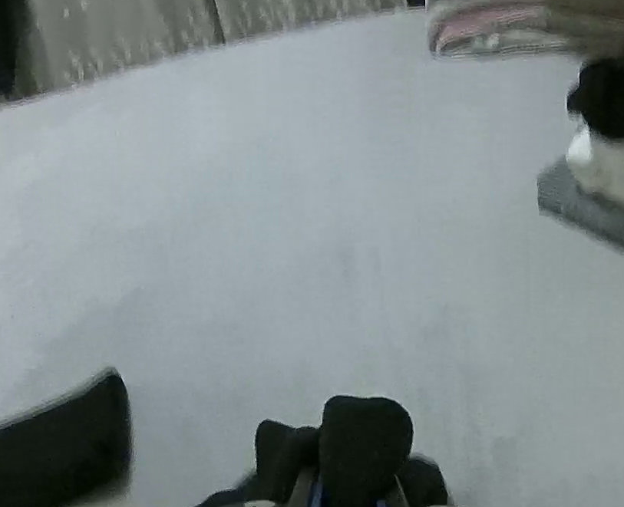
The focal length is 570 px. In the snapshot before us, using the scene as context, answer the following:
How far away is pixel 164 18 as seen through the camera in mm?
2204

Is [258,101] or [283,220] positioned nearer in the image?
[283,220]

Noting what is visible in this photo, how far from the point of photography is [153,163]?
2.147 feet

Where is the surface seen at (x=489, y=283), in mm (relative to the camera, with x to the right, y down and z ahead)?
(102, 16, 320)

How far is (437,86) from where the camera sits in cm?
68.6

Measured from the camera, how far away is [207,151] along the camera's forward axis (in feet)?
2.102

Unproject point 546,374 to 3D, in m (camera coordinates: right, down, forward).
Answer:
(0.111, 0.055, 0.250)

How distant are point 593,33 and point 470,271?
61.7 centimetres

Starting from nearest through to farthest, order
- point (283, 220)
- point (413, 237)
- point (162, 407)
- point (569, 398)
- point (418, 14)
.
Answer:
point (569, 398) < point (162, 407) < point (413, 237) < point (283, 220) < point (418, 14)

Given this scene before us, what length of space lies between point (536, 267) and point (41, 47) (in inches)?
99.63

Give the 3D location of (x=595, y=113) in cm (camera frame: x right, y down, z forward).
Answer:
(16.3, -8.7, 29.8)

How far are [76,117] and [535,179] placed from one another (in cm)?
96.2

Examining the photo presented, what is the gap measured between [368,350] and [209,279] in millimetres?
144

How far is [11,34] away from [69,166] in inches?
72.72

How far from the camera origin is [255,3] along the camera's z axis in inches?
85.02

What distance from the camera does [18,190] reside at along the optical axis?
0.739 meters

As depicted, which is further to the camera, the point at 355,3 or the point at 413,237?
the point at 355,3

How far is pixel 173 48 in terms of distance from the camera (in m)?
2.267

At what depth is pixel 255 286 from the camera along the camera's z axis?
37.1 centimetres

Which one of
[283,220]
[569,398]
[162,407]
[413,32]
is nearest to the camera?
[569,398]

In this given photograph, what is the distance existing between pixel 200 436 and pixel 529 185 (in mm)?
302

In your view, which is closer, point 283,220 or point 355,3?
point 283,220

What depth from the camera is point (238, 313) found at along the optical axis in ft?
1.145
